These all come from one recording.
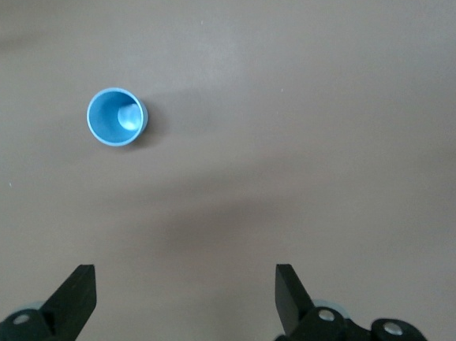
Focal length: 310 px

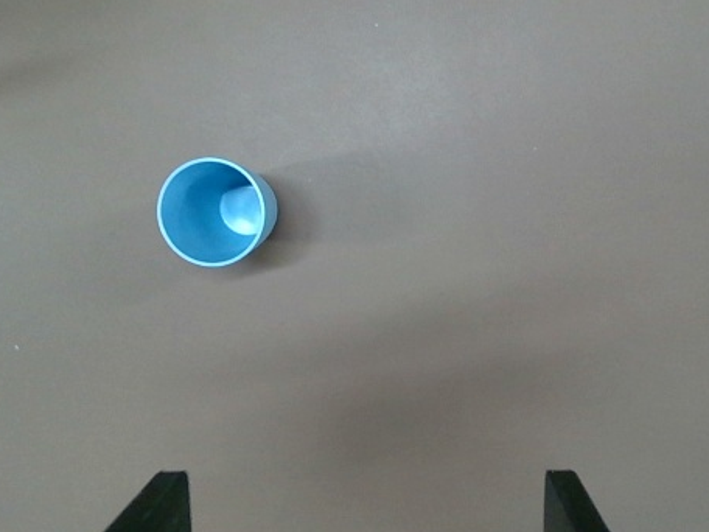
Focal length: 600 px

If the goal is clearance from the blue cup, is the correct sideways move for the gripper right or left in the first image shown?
Right
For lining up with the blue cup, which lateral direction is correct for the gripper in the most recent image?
Left
